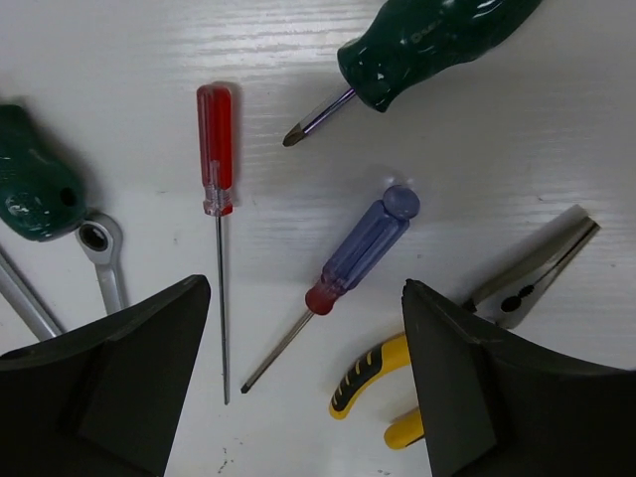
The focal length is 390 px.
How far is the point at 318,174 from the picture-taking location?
6.42 inches

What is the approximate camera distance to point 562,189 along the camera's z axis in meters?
0.148

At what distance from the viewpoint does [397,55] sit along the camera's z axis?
11.3 centimetres

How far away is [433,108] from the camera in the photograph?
14.2cm

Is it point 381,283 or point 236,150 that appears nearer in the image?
point 236,150

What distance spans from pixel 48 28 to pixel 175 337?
13.4 cm

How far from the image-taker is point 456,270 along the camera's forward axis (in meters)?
0.174

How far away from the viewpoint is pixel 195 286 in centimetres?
13.3

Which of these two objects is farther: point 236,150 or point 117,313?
point 236,150

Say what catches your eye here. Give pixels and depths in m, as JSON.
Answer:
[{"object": "red-handled screwdriver", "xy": [216, 149], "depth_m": 0.156}, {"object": "purple-handled screwdriver", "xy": [363, 249], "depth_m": 0.166}, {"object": "silver wrench", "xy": [100, 253], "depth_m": 0.200}, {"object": "yellow-black pliers", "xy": [370, 378], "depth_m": 0.203}]

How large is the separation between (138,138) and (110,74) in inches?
1.06

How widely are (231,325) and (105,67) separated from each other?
138mm

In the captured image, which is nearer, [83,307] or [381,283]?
[381,283]

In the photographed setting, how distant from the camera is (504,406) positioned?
66mm

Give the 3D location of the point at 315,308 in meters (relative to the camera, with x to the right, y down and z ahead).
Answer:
(-0.001, 0.032, 0.187)

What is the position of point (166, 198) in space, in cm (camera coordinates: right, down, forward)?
(-7.1, -2.1, 18.3)

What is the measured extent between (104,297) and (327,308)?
0.428 feet

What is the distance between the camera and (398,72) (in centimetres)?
11.6
